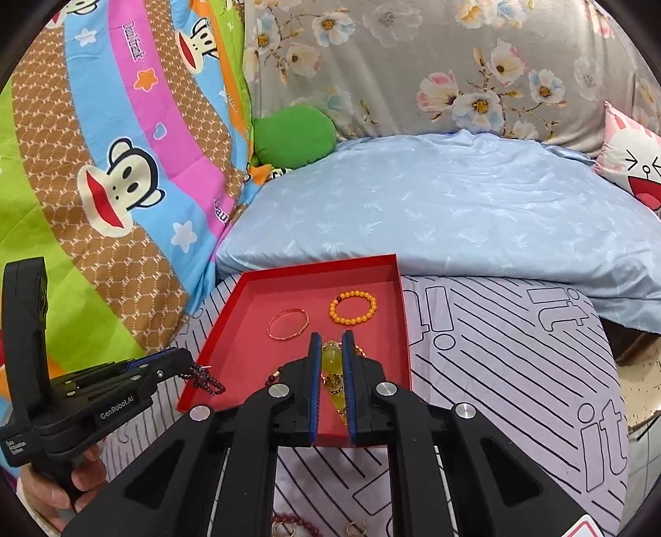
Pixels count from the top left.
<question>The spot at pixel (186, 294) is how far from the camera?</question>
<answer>Roughly 426 mm</answer>
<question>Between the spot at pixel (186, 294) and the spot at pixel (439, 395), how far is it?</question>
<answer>Roughly 442 mm</answer>
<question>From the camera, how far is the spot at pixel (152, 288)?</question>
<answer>Roughly 359 mm</answer>
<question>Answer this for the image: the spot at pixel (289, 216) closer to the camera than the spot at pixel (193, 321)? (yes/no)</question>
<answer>No</answer>
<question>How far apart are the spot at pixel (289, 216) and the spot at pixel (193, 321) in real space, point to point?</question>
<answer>Roughly 295 mm</answer>
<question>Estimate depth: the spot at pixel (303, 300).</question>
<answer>Roughly 383 mm</answer>
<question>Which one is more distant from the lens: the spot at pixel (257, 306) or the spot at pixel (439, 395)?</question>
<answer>The spot at pixel (257, 306)</answer>
